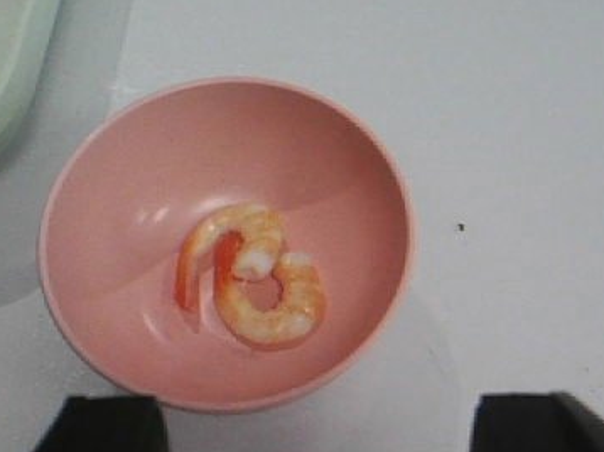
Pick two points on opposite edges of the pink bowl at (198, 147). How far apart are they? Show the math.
Real size ≈ 13.3 cm
Edge pixels: (39, 244), (412, 244)
Size in the image = 412 - 39 = 373 px
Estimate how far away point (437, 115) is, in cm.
39.4
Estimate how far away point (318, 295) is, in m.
0.335
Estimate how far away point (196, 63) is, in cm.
40.9
